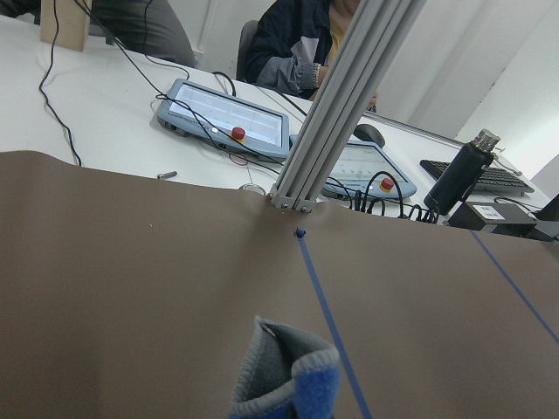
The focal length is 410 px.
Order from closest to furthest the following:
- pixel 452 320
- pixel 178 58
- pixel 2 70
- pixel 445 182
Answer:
pixel 452 320 < pixel 2 70 < pixel 445 182 < pixel 178 58

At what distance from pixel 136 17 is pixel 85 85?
425 millimetres

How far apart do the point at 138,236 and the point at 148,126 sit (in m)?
0.451

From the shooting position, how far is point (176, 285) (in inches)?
17.22

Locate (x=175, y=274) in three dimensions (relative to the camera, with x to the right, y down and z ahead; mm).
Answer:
(-115, 69, 448)

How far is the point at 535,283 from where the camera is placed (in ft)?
2.410

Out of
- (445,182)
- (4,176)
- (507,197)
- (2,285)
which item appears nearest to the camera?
(2,285)

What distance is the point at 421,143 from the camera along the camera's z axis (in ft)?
4.589

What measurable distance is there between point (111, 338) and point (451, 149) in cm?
138.3

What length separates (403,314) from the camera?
53.6 centimetres

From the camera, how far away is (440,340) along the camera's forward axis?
525 millimetres

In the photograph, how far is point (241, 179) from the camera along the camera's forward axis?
2.726 feet

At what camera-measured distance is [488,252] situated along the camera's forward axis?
75.8 centimetres

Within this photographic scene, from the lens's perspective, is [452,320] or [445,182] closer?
[452,320]

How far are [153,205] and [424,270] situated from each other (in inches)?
16.32

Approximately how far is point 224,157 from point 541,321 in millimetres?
650

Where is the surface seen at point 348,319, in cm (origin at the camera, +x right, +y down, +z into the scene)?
(8.3, 13.1, 49.3)

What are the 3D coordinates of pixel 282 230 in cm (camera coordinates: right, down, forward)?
(0.4, 2.6, 57.7)

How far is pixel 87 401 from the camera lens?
32.0cm

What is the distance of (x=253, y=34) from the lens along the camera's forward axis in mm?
1427

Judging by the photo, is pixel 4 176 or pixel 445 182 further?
pixel 445 182

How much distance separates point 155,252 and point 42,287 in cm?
11.8

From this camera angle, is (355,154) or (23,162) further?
(355,154)
